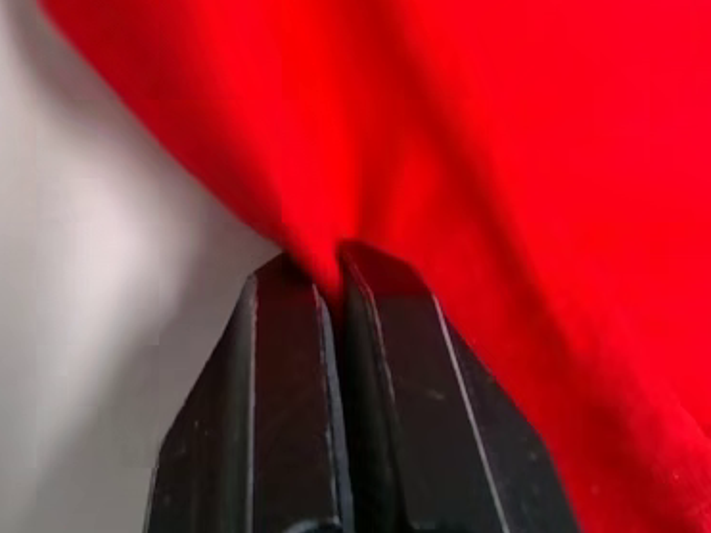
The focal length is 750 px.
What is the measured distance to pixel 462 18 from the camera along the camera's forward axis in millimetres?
103

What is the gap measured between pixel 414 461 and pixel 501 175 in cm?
4.8

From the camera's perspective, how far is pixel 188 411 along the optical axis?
0.068 metres

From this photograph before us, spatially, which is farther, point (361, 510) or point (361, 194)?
point (361, 194)

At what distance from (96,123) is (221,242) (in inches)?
0.84

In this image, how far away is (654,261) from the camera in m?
0.110

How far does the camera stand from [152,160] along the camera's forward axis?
0.090 meters

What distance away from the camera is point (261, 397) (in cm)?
6.5

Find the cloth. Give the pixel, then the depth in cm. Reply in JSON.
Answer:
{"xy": [435, 20], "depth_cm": 10.0}

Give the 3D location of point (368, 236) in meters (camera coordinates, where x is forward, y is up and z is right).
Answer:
(0.093, 0.004, 0.002)

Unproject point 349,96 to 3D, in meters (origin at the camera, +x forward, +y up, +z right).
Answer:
(0.096, 0.022, -0.001)

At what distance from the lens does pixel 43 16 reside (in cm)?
8.4

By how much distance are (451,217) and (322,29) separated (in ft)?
0.097

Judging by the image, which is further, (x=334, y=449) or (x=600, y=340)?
(x=600, y=340)

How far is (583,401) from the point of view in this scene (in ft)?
0.317

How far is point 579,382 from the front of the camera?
0.319 ft
